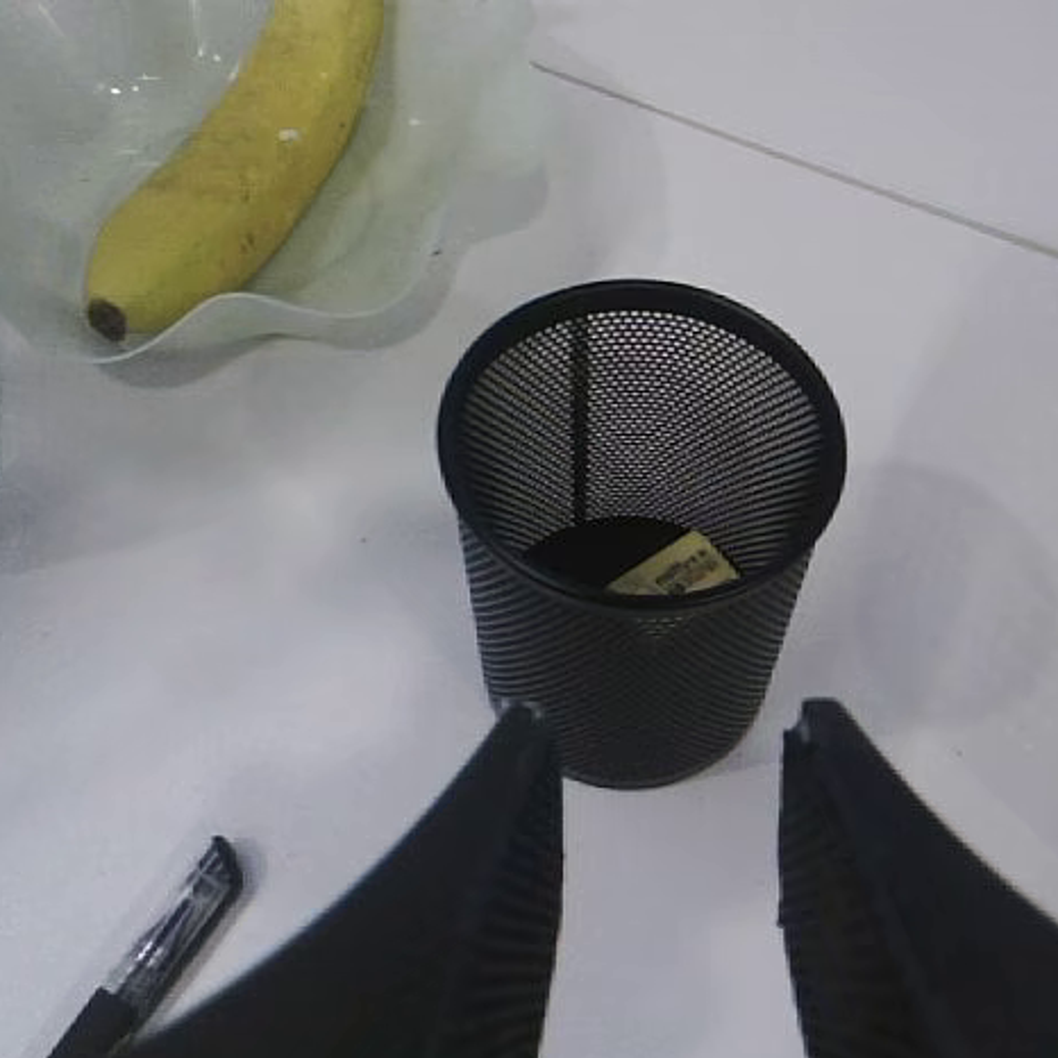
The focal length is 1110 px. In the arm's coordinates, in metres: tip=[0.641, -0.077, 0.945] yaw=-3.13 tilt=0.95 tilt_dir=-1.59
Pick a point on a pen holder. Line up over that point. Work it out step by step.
Pen holder: pixel (641, 534)
Spot straight below the gripper: (632, 961)
Error right in the picture ≈ 0.002 m
Error up in the picture ≈ 0.115 m
Picture right, in the arm's axes = (cos(yaw), sin(yaw)) = (cos(-3.13), sin(-3.13)) = (-1.000, -0.012)
Picture up, in the arm's axes = (-sin(yaw), cos(yaw)) = (0.012, -1.000)
Move = error right · picture right + error up · picture up = 0.002 · (-1.000, -0.012) + 0.115 · (0.012, -1.000) = (-0.001, -0.115) m
Goal = tip + move = (0.641, -0.077) + (-0.001, -0.115) = (0.640, -0.192) m
Distance to move = √((-0.001)² + (-0.115)²) = 0.115 m
Lined up to begin with (within 0.02 m)? 0.115 ≥ 0.02, so no
